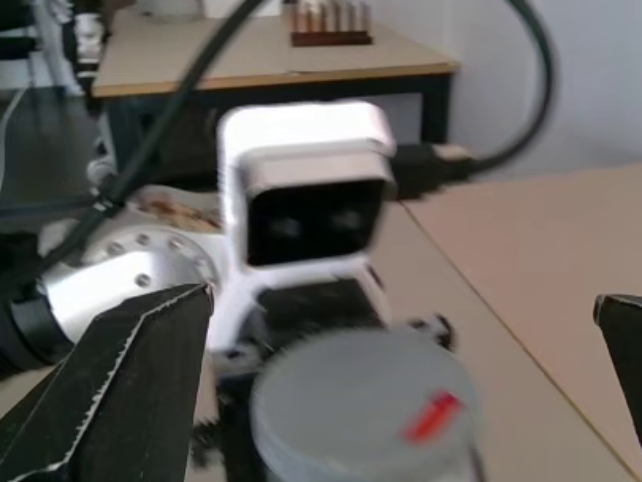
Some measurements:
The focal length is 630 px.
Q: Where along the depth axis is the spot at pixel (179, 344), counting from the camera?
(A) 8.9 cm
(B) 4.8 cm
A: A
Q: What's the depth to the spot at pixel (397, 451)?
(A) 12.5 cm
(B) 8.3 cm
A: A
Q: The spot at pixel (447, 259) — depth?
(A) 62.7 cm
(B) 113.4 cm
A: A
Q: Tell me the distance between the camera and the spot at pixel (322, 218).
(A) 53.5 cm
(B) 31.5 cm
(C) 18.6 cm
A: C
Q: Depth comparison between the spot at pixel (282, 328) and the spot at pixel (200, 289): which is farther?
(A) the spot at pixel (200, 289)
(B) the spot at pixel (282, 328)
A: B
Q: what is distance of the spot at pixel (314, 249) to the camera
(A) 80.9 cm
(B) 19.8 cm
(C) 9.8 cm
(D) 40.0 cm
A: B
